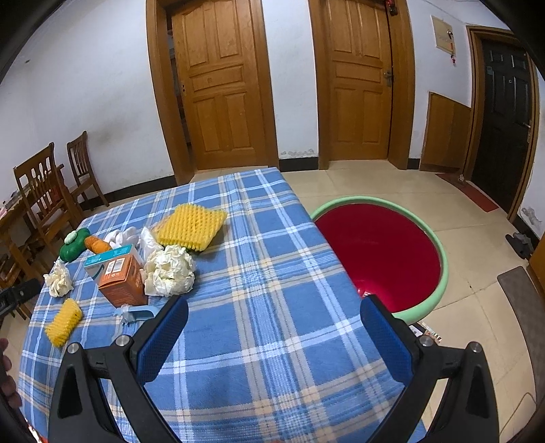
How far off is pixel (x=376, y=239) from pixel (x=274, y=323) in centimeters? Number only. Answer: 30.9
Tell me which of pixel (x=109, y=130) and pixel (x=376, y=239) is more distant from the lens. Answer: pixel (x=109, y=130)
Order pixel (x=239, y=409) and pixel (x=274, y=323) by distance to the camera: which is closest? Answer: pixel (x=239, y=409)
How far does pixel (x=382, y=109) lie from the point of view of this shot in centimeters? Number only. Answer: 164.0
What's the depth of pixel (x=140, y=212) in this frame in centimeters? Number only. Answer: 38.1
